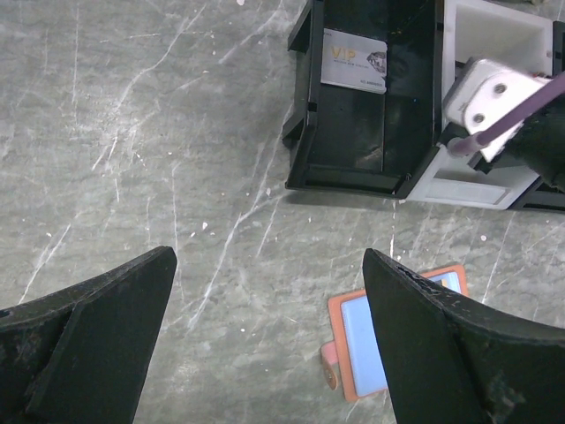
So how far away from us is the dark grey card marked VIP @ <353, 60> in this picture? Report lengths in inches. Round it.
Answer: 14 inches
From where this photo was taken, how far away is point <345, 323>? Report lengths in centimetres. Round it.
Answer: 34 centimetres
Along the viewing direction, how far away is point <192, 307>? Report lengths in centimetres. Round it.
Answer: 31 centimetres
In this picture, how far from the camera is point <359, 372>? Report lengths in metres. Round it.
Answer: 0.34 metres
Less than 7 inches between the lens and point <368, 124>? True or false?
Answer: false
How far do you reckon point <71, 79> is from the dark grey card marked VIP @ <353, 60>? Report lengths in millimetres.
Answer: 264 millimetres
